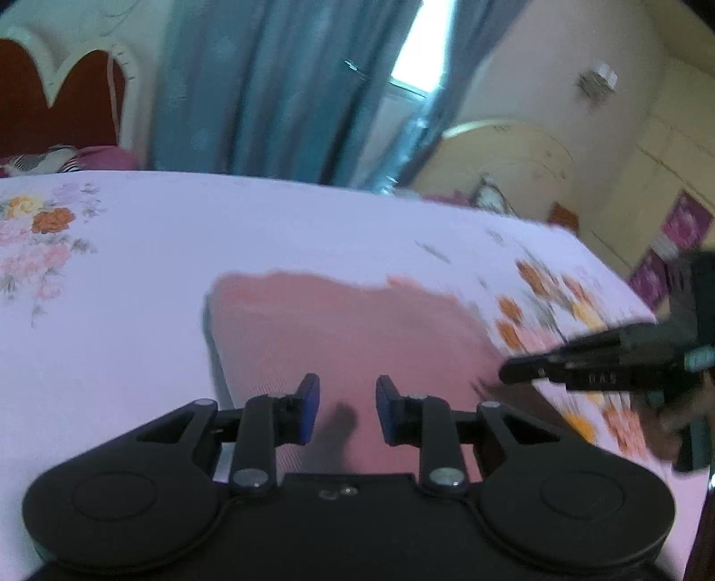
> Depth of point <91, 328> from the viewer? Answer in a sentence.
It's 20.0 cm away.
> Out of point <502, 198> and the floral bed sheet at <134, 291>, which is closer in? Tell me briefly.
Should be the floral bed sheet at <134, 291>.
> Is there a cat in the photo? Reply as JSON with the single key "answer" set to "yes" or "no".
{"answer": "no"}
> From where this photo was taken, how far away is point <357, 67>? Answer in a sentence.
It's about 104.8 cm away.
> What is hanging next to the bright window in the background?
Blue-grey curtains
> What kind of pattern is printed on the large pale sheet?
Colourful flowers with leaves
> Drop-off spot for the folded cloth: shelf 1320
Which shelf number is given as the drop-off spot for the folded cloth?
The folded cloth should go to shelf 1320.
